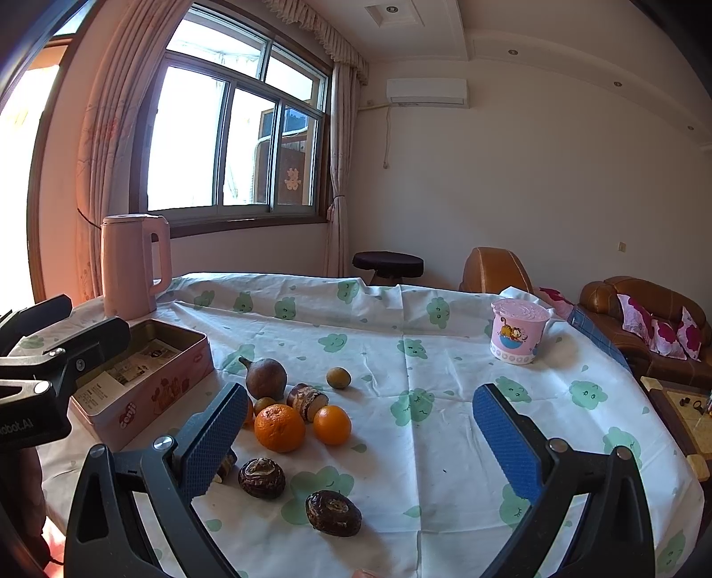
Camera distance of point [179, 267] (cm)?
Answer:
about 119.5 cm
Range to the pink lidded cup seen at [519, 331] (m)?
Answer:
about 0.364 m
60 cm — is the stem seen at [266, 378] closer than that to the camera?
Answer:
yes
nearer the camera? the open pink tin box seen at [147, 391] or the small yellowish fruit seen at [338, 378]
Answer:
the open pink tin box
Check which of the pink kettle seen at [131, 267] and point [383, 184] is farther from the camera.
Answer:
point [383, 184]
